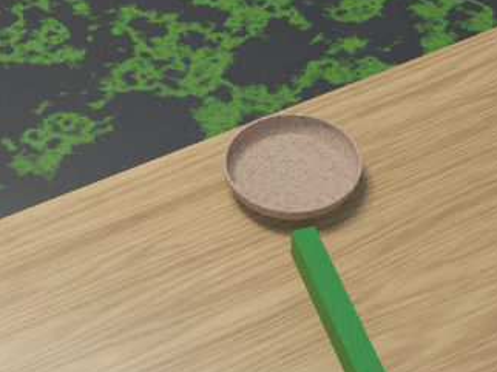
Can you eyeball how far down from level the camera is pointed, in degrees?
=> 47°
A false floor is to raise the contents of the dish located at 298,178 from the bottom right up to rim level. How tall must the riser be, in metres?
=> 0.01 metres
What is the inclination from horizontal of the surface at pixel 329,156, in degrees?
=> 1°
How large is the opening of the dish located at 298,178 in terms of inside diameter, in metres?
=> 0.07 metres
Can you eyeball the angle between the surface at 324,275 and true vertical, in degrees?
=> 90°
